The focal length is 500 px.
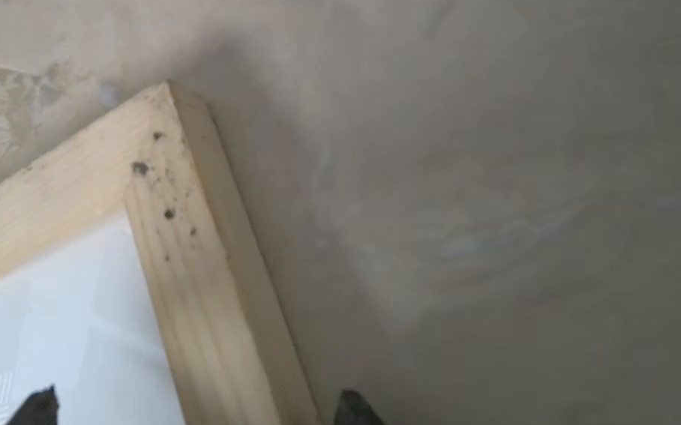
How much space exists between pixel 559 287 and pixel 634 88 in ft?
0.118

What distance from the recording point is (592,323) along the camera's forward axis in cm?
10.7

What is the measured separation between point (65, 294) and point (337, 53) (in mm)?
94

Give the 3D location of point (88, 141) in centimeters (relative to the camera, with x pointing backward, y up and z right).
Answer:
(-11.8, 1.6, -6.4)

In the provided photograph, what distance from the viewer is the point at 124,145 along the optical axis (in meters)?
0.115

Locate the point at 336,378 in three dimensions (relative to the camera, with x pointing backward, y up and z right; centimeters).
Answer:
(-11.6, -3.2, -0.3)

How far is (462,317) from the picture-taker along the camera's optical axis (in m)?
0.112

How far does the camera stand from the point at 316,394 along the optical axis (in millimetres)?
117

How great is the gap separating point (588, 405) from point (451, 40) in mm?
66

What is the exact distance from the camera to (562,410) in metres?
0.108

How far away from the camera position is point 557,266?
0.356ft

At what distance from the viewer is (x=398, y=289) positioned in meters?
0.114

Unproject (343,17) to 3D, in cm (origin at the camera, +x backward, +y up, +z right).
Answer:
(-11.9, 4.3, 0.0)

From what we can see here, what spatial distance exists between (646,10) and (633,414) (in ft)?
0.215

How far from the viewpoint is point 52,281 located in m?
0.130

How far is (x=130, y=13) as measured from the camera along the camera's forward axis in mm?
132

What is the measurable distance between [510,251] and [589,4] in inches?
1.82
